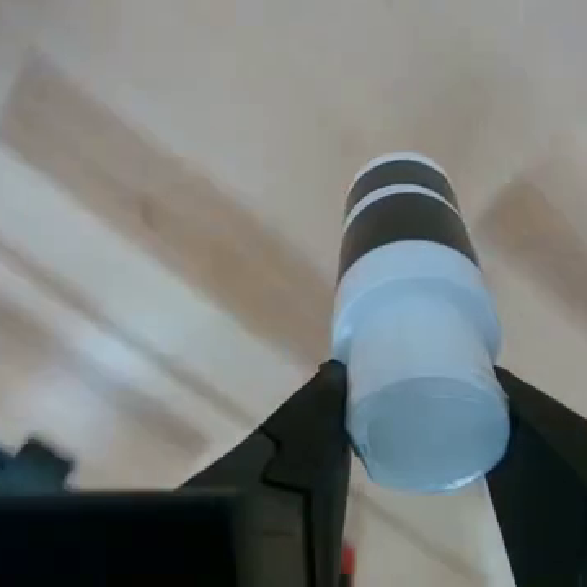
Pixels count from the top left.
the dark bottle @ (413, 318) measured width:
31 millimetres.
